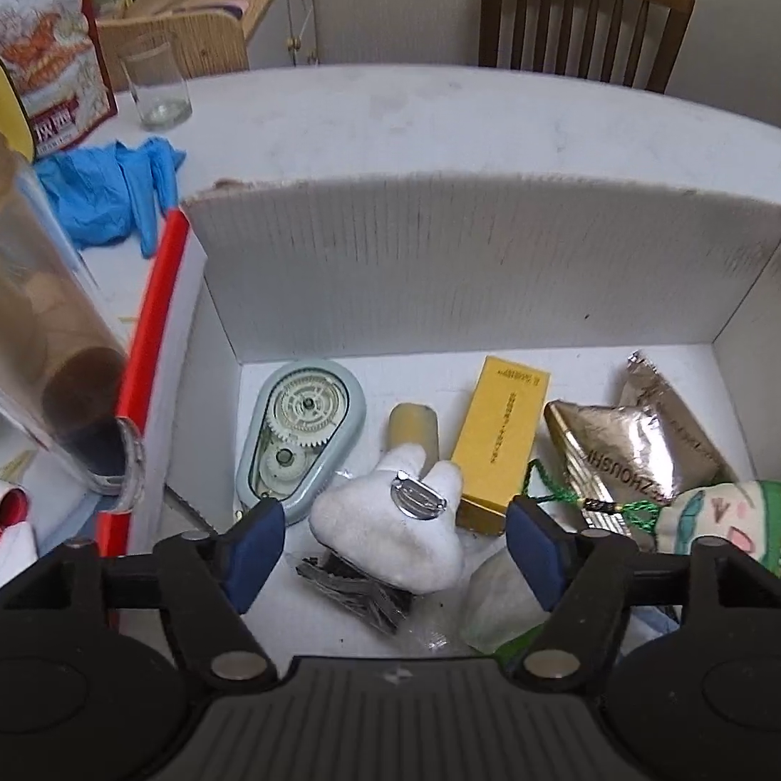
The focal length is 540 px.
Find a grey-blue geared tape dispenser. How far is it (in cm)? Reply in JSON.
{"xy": [299, 437], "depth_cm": 23.6}
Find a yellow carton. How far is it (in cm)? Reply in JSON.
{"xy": [499, 437], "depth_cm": 21.6}
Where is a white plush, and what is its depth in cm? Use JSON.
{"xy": [381, 541], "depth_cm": 14.9}
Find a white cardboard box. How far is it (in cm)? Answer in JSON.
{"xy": [474, 263], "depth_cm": 22.7}
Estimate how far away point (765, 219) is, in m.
0.197
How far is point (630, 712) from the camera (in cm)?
4.5
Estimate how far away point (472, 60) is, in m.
1.017
